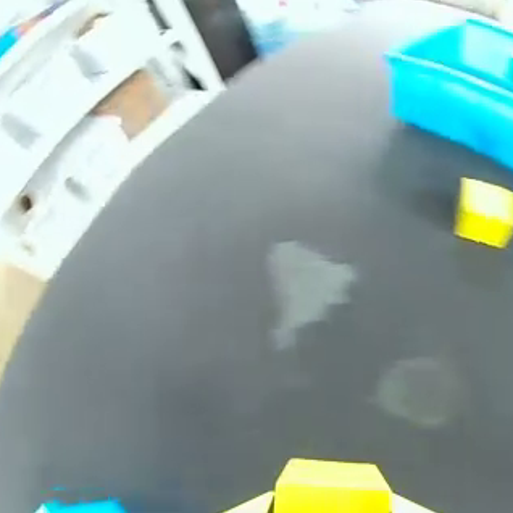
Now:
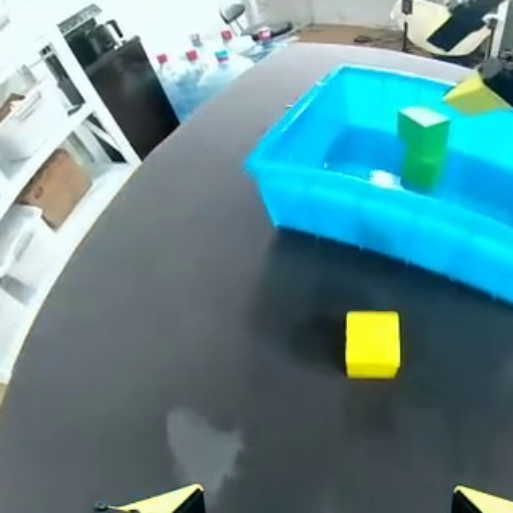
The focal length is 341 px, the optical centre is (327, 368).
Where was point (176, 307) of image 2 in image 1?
[297, 161]
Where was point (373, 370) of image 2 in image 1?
[485, 234]
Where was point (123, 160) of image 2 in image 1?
[200, 88]
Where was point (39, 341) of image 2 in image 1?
[131, 187]
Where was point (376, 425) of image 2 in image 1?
[481, 282]
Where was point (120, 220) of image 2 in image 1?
[237, 97]
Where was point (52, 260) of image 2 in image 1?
[119, 170]
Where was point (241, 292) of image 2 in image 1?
[363, 159]
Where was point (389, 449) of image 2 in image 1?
[491, 306]
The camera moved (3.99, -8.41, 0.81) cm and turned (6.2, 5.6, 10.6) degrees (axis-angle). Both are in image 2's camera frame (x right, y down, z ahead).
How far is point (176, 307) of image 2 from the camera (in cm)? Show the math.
Match in image 1: (297, 161)
Lens distortion: too large to triangulate
Depth ≈ 24.1 cm
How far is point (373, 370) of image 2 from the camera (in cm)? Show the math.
Match in image 1: (485, 234)
Lens distortion: too large to triangulate
Depth ≈ 19.9 cm
